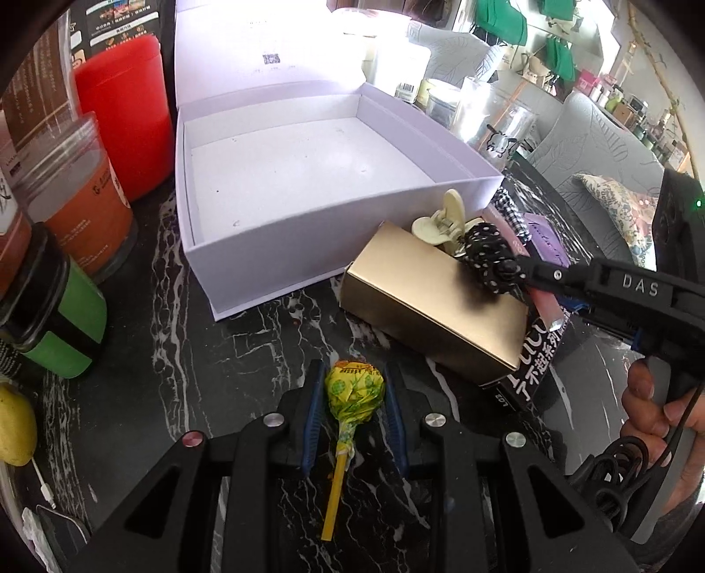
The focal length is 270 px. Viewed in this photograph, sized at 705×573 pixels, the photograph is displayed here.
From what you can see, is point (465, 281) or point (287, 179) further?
point (287, 179)

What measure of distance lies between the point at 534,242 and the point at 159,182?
0.355 metres

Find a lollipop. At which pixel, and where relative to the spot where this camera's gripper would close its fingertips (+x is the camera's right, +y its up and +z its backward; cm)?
[354,390], offset (0.1, -0.2, 2.8)

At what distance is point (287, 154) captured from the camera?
23.1 centimetres

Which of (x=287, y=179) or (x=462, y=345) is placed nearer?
(x=462, y=345)

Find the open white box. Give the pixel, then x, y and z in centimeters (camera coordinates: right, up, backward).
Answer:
(299, 171), at (-4.6, 11.2, -21.8)

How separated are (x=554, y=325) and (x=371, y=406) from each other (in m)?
0.109

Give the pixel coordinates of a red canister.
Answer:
(124,109)

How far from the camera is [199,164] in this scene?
211mm

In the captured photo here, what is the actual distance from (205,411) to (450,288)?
0.143m

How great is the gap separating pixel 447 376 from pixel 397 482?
6.7 centimetres

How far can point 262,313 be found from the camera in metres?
0.151

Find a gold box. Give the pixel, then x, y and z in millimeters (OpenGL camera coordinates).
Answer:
(432, 304), at (38, -3, -125)

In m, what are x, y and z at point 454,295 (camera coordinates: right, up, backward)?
(0.052, 0.001, -0.130)

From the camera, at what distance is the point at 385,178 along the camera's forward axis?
231 mm

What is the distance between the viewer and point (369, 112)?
274 millimetres

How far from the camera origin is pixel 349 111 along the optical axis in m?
0.287

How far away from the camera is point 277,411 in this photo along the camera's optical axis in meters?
0.086

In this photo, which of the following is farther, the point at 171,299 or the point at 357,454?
the point at 171,299

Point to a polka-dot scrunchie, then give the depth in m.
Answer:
(489, 260), 0.123 m

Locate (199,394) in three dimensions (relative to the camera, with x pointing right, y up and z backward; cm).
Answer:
(-8.1, -5.1, -12.1)

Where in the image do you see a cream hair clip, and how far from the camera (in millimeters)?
[444, 220], 151 millimeters

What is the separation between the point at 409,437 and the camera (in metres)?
0.073
